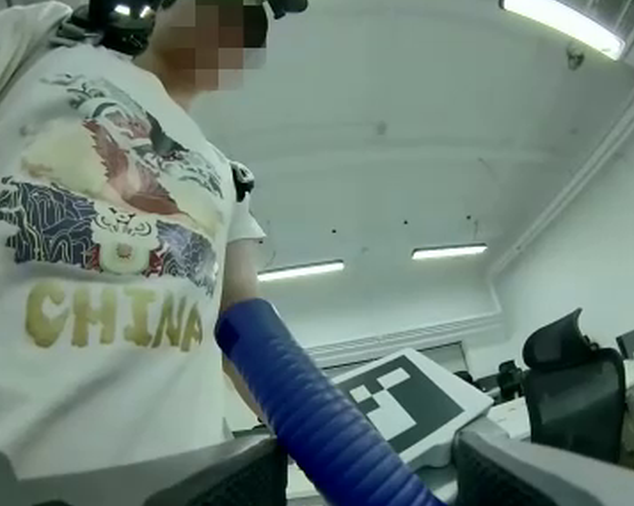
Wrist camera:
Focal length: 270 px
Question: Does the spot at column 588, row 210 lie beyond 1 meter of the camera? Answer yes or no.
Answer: yes

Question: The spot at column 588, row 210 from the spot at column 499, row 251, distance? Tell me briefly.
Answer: About 2.12 meters, straight-line.

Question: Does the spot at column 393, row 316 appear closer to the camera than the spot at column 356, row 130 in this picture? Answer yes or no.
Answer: no

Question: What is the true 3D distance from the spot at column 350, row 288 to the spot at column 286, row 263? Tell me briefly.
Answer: The distance is about 1.35 meters.

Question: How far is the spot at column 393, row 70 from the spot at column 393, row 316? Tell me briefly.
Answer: About 4.04 meters.

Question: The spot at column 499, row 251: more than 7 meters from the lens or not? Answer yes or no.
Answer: no

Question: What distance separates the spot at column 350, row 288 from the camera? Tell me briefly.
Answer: Estimated at 5.23 meters.

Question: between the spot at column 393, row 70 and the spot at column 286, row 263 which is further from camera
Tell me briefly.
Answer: The spot at column 286, row 263 is more distant.

